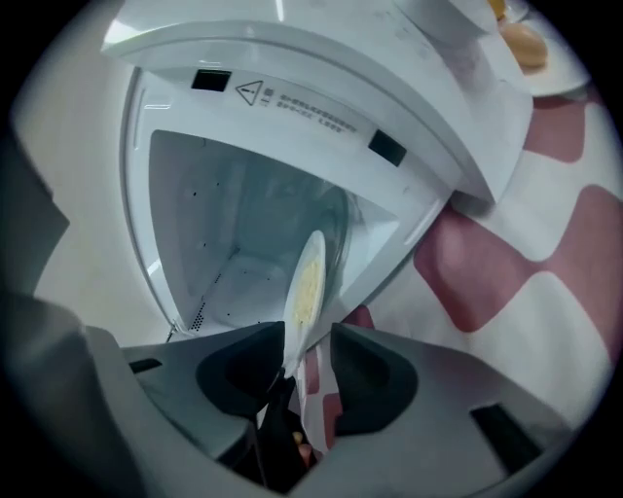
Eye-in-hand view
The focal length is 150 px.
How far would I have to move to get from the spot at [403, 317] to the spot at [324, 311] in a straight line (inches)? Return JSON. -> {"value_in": 3.1}
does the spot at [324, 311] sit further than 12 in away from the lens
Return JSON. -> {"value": false}
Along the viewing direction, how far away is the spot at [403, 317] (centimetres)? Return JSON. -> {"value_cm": 10.9}
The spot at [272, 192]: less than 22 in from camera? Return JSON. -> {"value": true}
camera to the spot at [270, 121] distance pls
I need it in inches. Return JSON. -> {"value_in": 2.2}
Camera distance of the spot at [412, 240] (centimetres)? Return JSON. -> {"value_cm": 10.3}
